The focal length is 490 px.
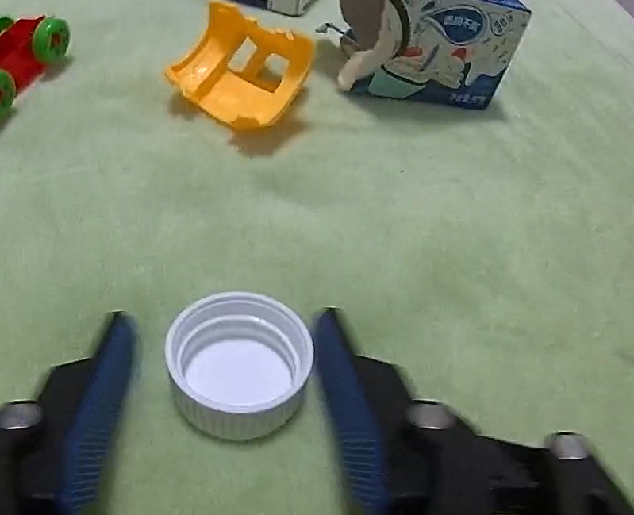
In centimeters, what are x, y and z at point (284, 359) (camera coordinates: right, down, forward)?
(-0.7, 2.3, 10.8)

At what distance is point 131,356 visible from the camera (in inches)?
4.19

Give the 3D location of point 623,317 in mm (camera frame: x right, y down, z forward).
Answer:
(108, 23, 145)

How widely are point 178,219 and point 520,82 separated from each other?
0.618 feet

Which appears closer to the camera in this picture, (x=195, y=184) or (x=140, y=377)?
(x=140, y=377)

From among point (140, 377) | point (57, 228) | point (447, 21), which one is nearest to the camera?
point (140, 377)

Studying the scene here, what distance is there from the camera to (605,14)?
35.1 centimetres

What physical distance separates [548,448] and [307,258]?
0.08 metres

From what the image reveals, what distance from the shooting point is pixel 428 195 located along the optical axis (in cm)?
16.3

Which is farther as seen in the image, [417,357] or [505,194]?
[505,194]

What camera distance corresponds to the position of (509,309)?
0.457ft

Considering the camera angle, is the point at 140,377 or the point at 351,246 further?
the point at 351,246

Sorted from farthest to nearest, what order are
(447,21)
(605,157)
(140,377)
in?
(605,157) > (447,21) > (140,377)

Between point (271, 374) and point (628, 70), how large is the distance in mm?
329

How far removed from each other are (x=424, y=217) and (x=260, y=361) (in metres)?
0.08

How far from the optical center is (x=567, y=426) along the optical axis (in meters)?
0.12

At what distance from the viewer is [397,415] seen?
88mm

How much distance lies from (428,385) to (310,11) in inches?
8.09

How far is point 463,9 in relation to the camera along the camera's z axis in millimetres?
162

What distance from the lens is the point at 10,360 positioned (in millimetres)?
101

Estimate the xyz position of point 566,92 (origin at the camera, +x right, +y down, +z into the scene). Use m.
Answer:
(0.140, -0.084, 0.231)

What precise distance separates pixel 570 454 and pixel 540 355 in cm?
5.9

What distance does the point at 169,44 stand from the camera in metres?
0.20
